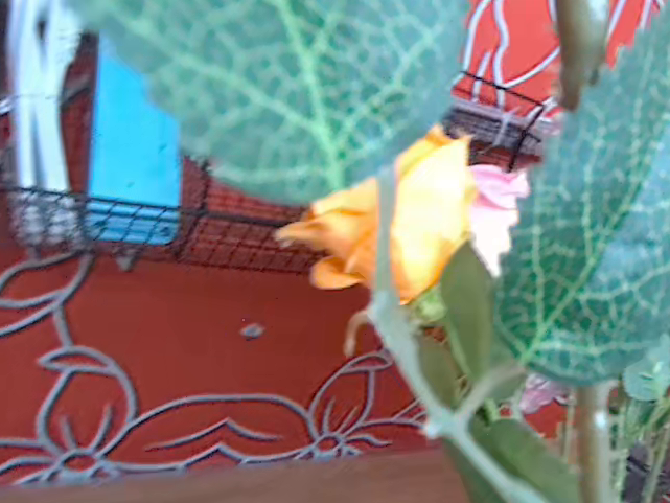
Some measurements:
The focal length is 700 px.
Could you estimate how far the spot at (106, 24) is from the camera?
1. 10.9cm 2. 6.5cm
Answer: 2
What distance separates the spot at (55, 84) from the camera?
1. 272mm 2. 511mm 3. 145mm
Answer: 2
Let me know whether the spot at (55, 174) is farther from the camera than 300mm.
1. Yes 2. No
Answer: 1
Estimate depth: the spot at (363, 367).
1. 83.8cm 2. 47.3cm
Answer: 1
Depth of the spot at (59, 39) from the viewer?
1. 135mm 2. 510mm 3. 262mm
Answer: 2
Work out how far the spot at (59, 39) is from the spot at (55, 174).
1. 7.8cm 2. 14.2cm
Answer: 1
